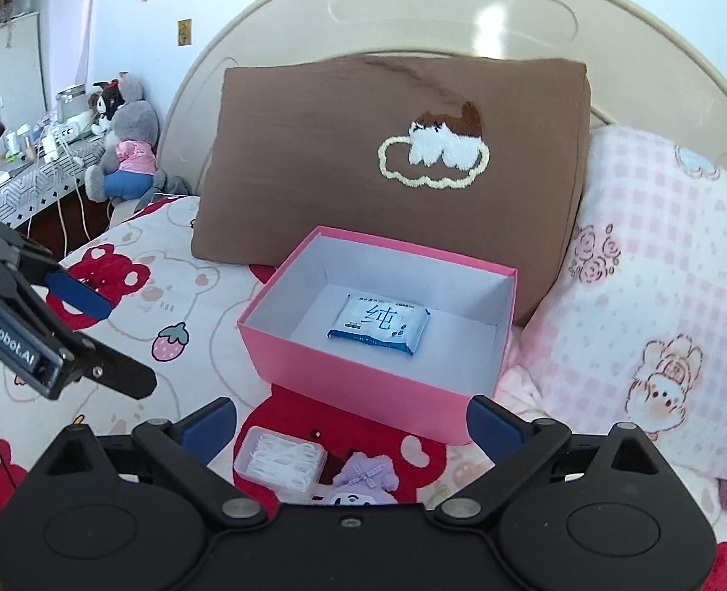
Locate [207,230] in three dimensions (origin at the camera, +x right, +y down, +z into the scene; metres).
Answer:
(-0.287, -0.123, 0.638)

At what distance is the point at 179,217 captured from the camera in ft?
2.54

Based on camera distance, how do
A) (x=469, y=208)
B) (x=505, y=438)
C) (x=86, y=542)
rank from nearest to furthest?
(x=86, y=542)
(x=505, y=438)
(x=469, y=208)

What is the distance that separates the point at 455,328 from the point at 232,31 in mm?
757

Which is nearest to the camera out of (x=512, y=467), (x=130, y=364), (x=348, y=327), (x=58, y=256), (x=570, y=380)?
(x=512, y=467)

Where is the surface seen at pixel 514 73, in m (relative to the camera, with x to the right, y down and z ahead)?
(0.189, -0.279, 0.377)

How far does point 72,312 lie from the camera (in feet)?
1.76

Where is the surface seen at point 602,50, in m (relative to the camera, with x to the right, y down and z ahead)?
(0.322, -0.334, 0.340)

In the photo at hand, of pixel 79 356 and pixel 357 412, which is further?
pixel 357 412

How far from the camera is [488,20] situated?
1.319 feet

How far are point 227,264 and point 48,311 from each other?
552 millimetres

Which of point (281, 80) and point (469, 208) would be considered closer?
point (469, 208)

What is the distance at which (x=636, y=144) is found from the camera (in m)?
0.34

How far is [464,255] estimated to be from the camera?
0.47 meters

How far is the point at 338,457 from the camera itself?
1.265 feet

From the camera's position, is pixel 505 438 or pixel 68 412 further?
pixel 68 412

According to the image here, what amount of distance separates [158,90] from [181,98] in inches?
10.67

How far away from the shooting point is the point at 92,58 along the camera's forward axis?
3.522 ft

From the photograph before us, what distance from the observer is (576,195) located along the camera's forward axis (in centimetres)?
39.5

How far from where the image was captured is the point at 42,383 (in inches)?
3.74

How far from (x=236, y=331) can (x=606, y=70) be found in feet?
2.16

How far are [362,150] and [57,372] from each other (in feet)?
1.54

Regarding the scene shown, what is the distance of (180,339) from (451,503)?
1.808ft
